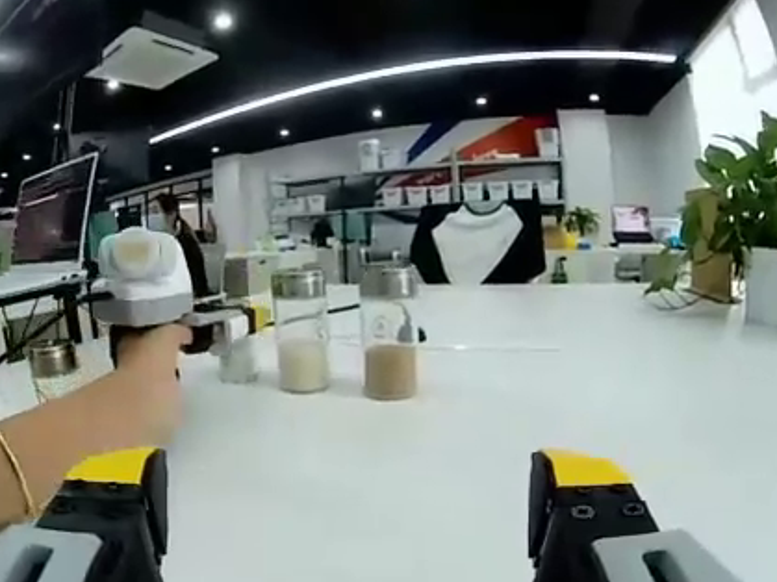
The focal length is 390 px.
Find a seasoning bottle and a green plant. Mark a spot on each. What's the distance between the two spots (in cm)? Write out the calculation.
Seasoning bottle: pixel (301, 293), depth ≈ 37.0 cm
Green plant: pixel (581, 223), depth ≈ 272.3 cm
Difference across the image ≈ 197.8 cm
Depth difference = 272.3 - 37.0 = 235.3 cm
Straight-line distance = √(difference across the image² + depth difference²) = √(197.8² + 235.3²) = 307.4 cm
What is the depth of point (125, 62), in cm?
253.3
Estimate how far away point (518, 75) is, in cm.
398.2
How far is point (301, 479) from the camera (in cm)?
23.6
